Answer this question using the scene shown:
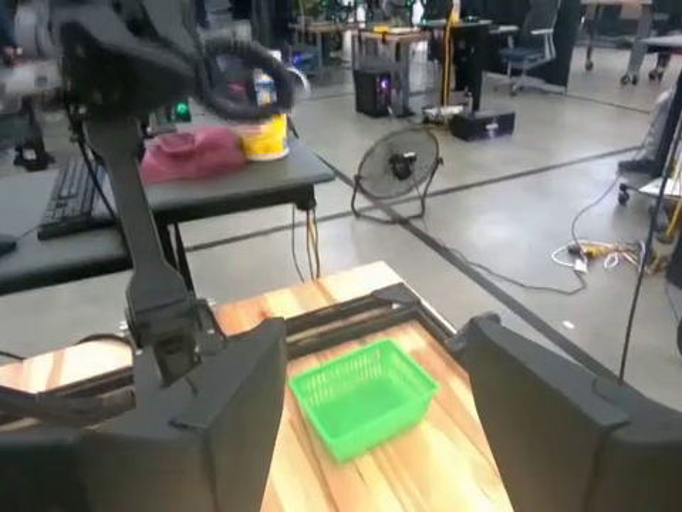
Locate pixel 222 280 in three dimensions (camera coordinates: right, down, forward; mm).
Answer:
(-627, 131, 2437)

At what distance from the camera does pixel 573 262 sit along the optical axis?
2.46 m

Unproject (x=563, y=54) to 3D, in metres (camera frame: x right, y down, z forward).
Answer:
(2.753, -2.487, 5.687)

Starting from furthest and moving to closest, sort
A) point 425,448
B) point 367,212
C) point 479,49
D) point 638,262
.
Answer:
point 479,49, point 367,212, point 638,262, point 425,448

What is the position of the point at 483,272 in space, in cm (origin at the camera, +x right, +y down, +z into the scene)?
(74.8, 8.5, 241.5)

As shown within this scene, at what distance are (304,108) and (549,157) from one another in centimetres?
309.8

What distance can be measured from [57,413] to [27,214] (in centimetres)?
62.6

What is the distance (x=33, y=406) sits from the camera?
0.54 metres

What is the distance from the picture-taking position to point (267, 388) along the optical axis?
8.3 centimetres

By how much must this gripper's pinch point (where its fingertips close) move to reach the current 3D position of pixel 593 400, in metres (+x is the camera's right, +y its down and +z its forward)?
(0.027, 0.002, -0.042)

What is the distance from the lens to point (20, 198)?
108.3 centimetres

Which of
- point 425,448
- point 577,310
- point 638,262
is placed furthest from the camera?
point 638,262

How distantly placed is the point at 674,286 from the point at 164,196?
2380 millimetres

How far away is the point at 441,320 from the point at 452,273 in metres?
1.74

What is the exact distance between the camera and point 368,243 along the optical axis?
8.994ft

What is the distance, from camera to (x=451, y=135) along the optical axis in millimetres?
4537

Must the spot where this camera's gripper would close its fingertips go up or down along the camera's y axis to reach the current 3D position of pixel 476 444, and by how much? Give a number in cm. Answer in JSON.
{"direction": "down", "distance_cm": 20.3}

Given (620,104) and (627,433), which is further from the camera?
(620,104)

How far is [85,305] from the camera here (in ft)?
7.38

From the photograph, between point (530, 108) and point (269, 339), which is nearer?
point (269, 339)

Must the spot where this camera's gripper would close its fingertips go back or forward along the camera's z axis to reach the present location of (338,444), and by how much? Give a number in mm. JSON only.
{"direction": "forward", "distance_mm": 396}

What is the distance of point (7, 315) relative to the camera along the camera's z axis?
2.21 m

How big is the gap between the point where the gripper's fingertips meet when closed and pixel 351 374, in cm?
51.4

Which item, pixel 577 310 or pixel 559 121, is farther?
pixel 559 121

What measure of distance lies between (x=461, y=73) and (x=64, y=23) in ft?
16.61

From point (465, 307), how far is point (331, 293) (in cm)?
147.4

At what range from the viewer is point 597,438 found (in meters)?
0.06
